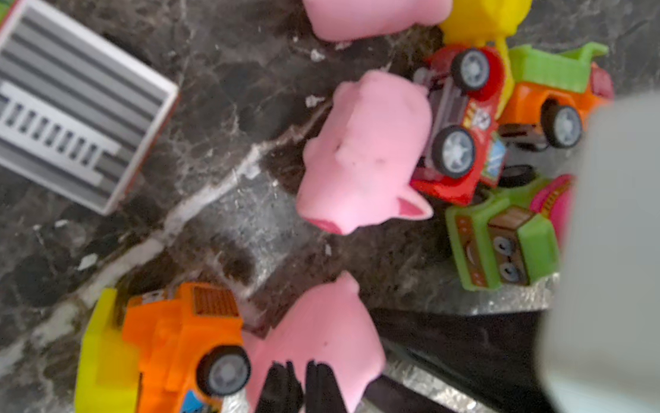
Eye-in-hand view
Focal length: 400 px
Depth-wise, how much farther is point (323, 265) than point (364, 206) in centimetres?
Compared with point (364, 206), point (323, 265) is farther from the lens by 3.2 centimeters.
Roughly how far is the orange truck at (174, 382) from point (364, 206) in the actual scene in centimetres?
A straight line from the orange truck at (174, 382) to point (364, 206) would be 5.8 centimeters long.
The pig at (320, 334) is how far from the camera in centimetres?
The range from the camera to the pig at (320, 334) is 11.8 centimeters.
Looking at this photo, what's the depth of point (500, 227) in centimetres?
The camera is separated from point (500, 227) by 13.5 centimeters.
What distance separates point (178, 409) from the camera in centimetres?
Looking through the camera, point (178, 409) is about 9.4 centimeters away.
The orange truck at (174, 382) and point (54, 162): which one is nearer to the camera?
Of the two, the orange truck at (174, 382) and point (54, 162), the one nearest the camera is point (54, 162).
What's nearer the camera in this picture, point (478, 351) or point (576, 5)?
Point (478, 351) and point (576, 5) differ in depth, and the closer of them is point (478, 351).
